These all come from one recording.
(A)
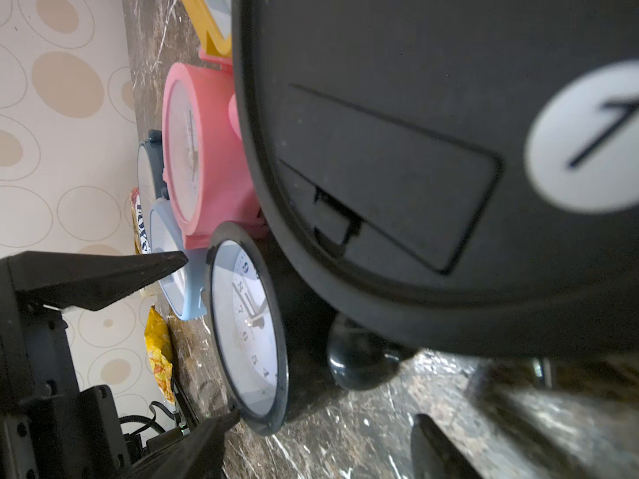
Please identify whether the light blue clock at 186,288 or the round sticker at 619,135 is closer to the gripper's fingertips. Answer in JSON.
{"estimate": "round sticker"}
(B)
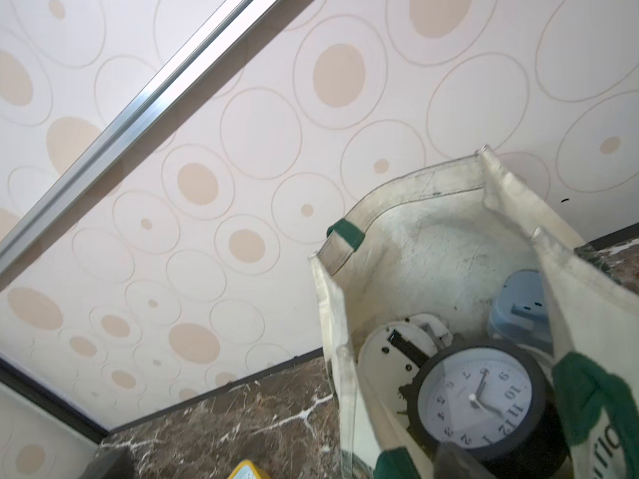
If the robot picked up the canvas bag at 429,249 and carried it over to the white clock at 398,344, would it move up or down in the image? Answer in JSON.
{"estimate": "down"}
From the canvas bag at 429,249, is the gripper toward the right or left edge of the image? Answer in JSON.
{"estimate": "left"}
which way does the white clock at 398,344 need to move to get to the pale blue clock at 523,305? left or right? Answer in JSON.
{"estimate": "right"}
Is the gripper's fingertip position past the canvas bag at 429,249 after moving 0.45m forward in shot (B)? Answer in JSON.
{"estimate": true}
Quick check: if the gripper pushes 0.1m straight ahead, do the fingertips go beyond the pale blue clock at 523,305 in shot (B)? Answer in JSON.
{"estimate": false}
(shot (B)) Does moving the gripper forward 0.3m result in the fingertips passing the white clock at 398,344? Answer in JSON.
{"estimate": true}
